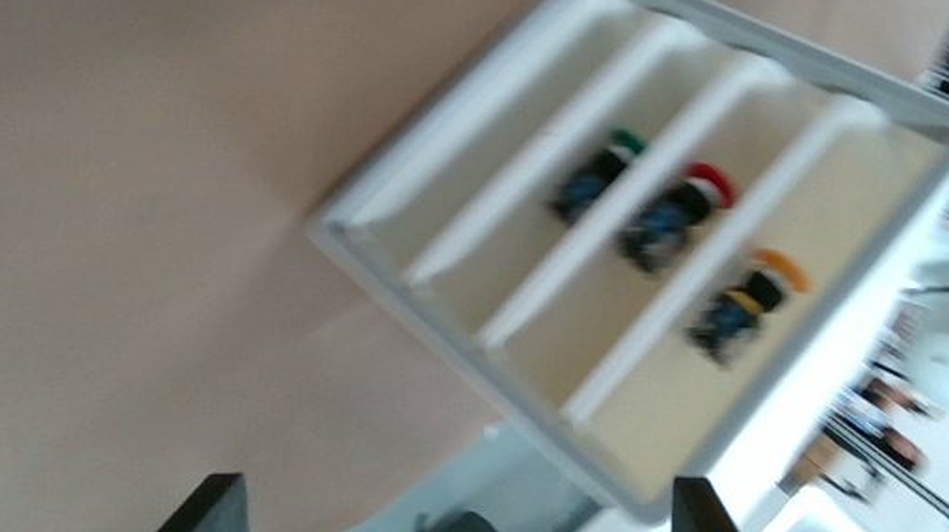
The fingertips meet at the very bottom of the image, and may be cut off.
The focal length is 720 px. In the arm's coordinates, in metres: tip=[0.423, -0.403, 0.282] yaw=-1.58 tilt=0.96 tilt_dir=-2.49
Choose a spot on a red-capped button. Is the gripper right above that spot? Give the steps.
Red-capped button: pixel (680, 207)
Spot straight below the gripper: (44, 40)
Error right in the picture ≈ 0.279 m
Error up in the picture ≈ -0.164 m
Picture right, in the arm's axes = (cos(yaw), sin(yaw)) = (cos(-1.58), sin(-1.58)) = (-0.009, -1.000)
Picture up, in the arm's axes = (-sin(yaw), cos(yaw)) = (1.000, -0.009)
Move = error right × picture right + error up × picture up = 0.279 × (-0.009, -1.000) + (-0.164) × (1.000, -0.009) = (-0.167, -0.278) m
New position = tip + move = (0.423, -0.403) + (-0.167, -0.278) = (0.256, -0.681) m
Length of the move = √((-0.167)² + (-0.278)²) = 0.324 m
Lined up (within 0.02 m)? 0.324 ≥ 0.02, so no
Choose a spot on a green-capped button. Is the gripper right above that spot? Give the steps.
Green-capped button: pixel (598, 173)
Spot straight below the gripper: (44, 40)
Error right in the picture ≈ 0.273 m
Error up in the picture ≈ -0.172 m
Picture right, in the arm's axes = (cos(yaw), sin(yaw)) = (cos(-1.58), sin(-1.58)) = (-0.009, -1.000)
Picture up, in the arm's axes = (-sin(yaw), cos(yaw)) = (1.000, -0.009)
Move = error right × picture right + error up × picture up = 0.273 × (-0.009, -1.000) + (-0.172) × (1.000, -0.009) = (-0.174, -0.271) m
New position = tip + move = (0.423, -0.403) + (-0.174, -0.271) = (0.249, -0.674) m
Length of the move = √((-0.174)² + (-0.271)²) = 0.322 m
Lined up (within 0.02 m)? 0.322 ≥ 0.02, so no
